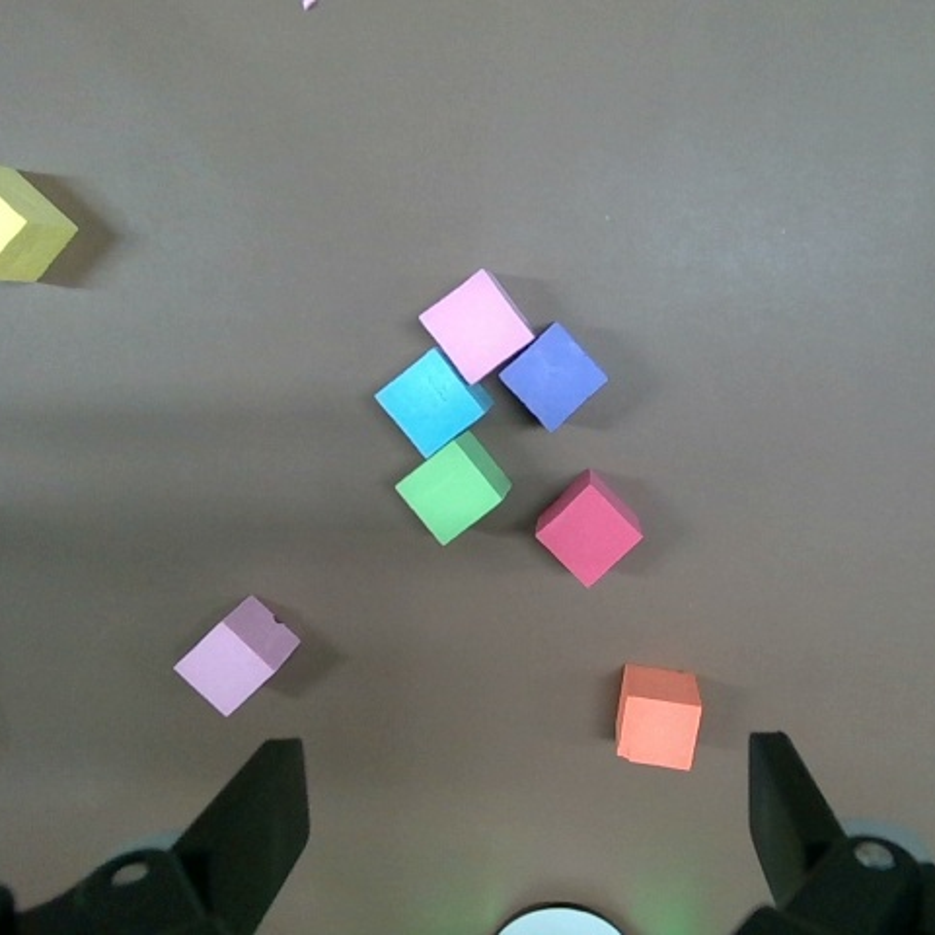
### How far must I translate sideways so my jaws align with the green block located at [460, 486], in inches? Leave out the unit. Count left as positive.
3.0

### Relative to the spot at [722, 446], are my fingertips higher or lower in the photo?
lower

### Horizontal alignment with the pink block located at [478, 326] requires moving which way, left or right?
left

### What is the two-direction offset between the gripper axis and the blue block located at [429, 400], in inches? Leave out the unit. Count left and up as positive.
3.8, 2.6

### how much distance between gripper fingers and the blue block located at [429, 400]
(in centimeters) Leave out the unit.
42.6

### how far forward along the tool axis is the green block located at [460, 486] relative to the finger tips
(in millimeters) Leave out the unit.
413

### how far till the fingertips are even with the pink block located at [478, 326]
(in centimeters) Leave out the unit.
40.2

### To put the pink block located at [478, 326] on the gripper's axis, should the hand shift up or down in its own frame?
up

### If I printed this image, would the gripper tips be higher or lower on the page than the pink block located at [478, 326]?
lower

